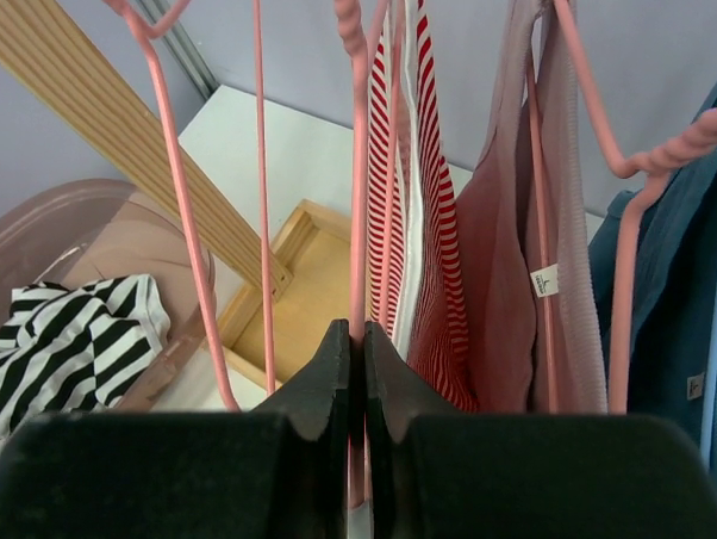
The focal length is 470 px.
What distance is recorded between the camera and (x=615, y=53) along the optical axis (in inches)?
15.87

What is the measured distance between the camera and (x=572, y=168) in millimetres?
169

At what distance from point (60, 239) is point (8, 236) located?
6.2 centimetres

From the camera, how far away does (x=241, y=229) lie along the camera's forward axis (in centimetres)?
49.6

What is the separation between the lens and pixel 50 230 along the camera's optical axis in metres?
0.670

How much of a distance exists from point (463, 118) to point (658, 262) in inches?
14.95

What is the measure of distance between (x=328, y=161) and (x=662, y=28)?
459 millimetres

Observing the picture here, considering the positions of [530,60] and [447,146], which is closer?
[530,60]

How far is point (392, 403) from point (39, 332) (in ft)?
2.157

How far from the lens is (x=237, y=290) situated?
626 mm

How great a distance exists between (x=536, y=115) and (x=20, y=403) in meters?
0.659

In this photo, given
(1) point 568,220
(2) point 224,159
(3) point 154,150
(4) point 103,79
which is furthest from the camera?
(2) point 224,159

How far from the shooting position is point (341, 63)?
24.18 inches

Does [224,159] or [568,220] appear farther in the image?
[224,159]

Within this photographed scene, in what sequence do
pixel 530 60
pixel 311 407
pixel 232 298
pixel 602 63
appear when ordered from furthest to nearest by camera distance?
1. pixel 232 298
2. pixel 602 63
3. pixel 530 60
4. pixel 311 407

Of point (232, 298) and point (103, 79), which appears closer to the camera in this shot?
point (103, 79)

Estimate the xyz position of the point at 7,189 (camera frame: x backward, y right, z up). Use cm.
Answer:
(-64.1, -48.4, 11.1)

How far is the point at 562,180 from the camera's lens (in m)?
0.176

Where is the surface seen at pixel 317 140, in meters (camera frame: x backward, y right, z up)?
(-0.742, -0.065, 0.206)

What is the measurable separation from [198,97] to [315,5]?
15.34 inches

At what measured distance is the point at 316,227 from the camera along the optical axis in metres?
0.660

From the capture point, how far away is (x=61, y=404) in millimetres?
582

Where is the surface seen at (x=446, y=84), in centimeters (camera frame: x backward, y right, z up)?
(-54.7, 10.3, 21.8)
